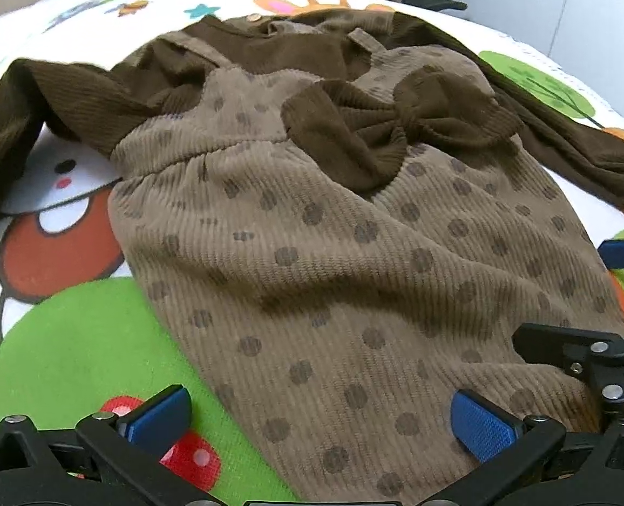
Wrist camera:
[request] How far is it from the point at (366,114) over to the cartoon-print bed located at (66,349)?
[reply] That's roughly 7.4 inches.
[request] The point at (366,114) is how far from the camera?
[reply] Looks like 8.0 inches.
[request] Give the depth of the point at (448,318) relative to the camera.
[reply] Estimated at 6.0 inches.
